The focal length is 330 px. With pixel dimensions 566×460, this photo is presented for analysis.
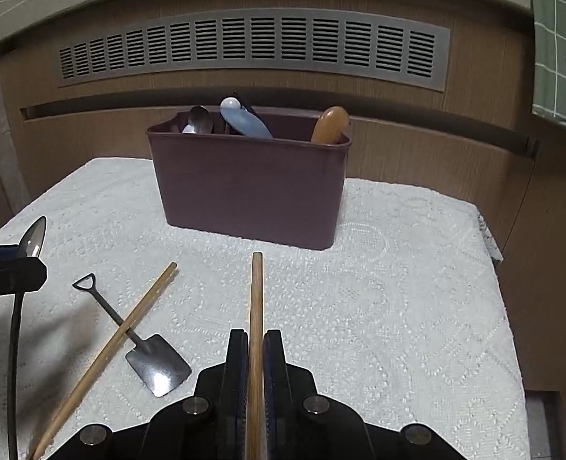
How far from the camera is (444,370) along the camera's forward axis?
0.653ft

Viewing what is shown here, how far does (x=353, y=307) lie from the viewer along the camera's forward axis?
9.78 inches

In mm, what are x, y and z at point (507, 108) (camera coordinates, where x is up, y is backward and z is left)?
(152, -318, -276)

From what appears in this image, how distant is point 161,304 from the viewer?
0.24 m

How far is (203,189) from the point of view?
297 millimetres

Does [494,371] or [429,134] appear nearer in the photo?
[494,371]

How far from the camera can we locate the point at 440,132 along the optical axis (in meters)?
0.37

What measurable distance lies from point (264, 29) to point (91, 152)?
1.181 feet

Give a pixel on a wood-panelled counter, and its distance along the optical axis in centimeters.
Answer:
[447, 146], 36.8 centimeters

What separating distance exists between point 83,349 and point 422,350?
0.815 feet

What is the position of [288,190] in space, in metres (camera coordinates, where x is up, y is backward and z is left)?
(0.033, -0.277, -0.005)

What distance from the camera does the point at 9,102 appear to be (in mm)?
469

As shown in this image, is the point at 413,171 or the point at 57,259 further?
the point at 413,171

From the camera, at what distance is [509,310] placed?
0.46 m

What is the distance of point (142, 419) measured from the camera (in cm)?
16.4

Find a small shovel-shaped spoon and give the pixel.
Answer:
[150,357]

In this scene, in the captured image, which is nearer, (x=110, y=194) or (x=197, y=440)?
(x=197, y=440)

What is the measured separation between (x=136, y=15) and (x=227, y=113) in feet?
0.82

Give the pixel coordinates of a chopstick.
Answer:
(254, 299)

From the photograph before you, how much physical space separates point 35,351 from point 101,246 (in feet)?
0.44
